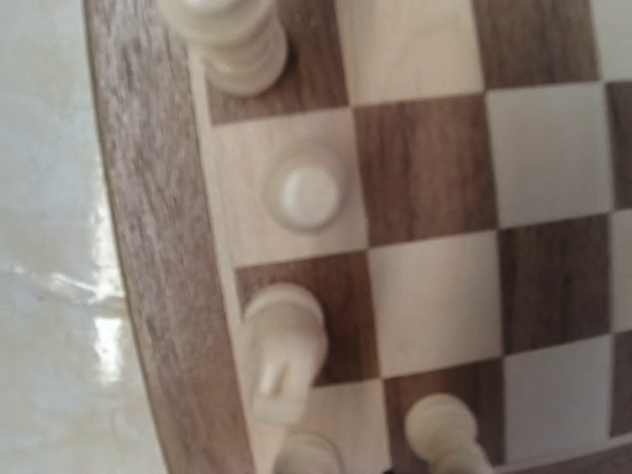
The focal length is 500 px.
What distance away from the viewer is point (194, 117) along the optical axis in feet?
0.343

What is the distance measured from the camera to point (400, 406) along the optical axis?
116 millimetres

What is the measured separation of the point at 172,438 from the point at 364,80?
0.095 metres

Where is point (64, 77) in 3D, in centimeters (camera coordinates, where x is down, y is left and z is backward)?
(-4.3, 6.7, -12.5)

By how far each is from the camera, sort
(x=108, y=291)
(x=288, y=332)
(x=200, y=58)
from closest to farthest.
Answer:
1. (x=288, y=332)
2. (x=200, y=58)
3. (x=108, y=291)

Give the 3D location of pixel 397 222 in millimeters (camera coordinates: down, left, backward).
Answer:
(-3, -19, -109)

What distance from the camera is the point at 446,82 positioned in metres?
0.104

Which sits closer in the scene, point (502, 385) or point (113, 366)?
point (502, 385)

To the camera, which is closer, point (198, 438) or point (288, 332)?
point (288, 332)

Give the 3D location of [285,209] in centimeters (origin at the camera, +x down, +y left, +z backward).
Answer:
(-0.4, 0.3, -6.6)

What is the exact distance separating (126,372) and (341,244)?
7.6 cm

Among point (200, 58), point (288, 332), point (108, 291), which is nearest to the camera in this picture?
point (288, 332)

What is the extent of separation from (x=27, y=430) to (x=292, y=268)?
105 mm

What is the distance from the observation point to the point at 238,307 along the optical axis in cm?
11.1

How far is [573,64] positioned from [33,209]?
0.143 m

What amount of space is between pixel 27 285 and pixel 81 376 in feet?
0.101

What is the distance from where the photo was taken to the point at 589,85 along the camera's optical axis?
0.105 meters

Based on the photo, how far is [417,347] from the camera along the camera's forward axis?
0.372 ft

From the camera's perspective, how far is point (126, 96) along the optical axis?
103mm

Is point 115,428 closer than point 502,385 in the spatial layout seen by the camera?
No

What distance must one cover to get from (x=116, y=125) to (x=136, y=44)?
0.018m

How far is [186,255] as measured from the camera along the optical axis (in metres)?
0.109

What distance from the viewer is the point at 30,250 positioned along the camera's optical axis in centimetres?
13.2
